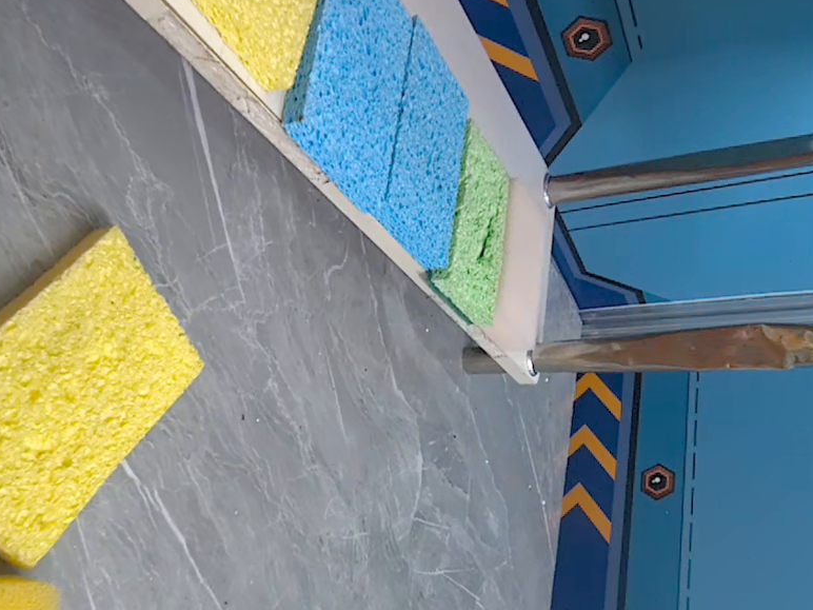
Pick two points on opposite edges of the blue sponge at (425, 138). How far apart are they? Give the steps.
Physical size ≈ 12.7 cm
Opposite edges: (411, 255), (437, 50)
Size in pixels = √((437 − 411)² + (255 − 50)²) = 207 px
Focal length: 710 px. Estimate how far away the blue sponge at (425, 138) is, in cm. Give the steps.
Distance from the camera = focal length × physical size / size in pixels = 710 × 12.7 / 207 = 43.6 cm
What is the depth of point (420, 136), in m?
0.428
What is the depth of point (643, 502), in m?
0.945
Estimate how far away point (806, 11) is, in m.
0.590
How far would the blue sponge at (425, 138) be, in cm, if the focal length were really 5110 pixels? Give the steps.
Distance from the camera = focal length × physical size / size in pixels = 5110 × 12.7 / 207 = 313.5 cm
